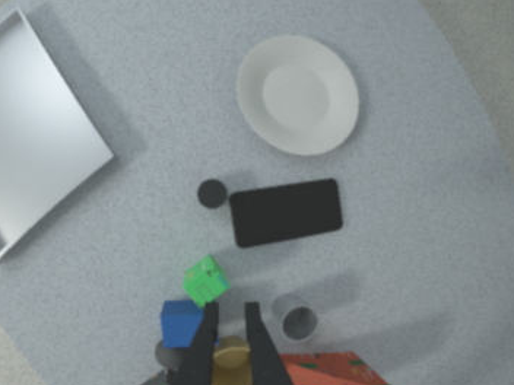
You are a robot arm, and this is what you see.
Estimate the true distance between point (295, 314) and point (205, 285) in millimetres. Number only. 148
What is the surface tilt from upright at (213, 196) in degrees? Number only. 90
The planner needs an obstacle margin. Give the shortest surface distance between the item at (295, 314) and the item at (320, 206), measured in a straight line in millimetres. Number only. 68
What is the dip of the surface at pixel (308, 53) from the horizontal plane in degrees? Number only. 30
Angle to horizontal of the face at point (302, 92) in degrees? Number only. 0
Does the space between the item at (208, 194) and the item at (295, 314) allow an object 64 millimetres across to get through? Yes
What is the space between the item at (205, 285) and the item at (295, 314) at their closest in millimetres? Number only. 73
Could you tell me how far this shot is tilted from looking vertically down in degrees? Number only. 11
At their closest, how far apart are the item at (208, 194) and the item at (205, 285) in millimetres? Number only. 54
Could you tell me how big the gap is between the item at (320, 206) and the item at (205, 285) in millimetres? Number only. 32
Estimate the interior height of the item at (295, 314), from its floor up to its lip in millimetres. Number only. 51
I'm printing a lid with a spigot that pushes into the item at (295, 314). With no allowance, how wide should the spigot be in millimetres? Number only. 43
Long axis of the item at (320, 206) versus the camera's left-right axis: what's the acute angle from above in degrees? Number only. 9
